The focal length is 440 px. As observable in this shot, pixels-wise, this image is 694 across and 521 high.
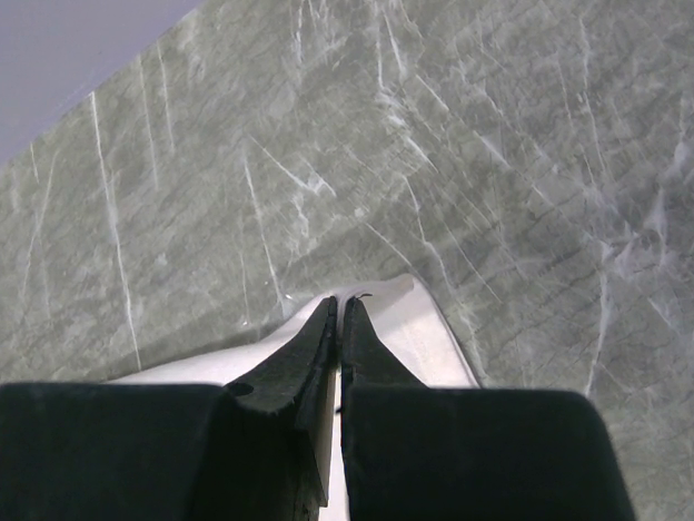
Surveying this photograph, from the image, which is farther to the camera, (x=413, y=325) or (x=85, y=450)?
(x=413, y=325)

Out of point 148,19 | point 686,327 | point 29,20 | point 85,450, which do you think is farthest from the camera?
point 148,19

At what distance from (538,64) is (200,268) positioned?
22.7 centimetres

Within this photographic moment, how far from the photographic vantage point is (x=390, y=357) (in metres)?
0.094

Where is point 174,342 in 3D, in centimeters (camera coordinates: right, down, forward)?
(-11.5, 5.4, 29.2)

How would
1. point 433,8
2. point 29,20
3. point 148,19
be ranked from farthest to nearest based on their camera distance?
point 148,19, point 29,20, point 433,8

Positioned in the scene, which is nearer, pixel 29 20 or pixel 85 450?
pixel 85 450

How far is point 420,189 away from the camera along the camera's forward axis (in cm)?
23.4

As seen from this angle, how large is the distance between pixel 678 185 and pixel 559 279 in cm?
6.7

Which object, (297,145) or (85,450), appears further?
(297,145)

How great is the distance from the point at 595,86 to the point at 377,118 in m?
0.109

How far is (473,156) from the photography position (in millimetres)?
224

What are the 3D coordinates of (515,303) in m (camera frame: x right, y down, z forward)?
(0.086, 0.022, 0.220)

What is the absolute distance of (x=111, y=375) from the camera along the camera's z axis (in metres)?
0.312

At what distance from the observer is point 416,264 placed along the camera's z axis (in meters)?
0.236

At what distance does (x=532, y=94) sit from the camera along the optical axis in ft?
0.700

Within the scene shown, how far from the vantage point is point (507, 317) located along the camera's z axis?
22.2 centimetres

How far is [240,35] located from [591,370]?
27.2 cm

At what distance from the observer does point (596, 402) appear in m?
0.209

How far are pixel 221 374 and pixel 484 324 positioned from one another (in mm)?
164

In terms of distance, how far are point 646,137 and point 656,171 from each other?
1.7 centimetres

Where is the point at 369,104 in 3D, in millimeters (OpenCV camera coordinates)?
(13, -87, 242)

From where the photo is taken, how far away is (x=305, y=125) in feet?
0.836
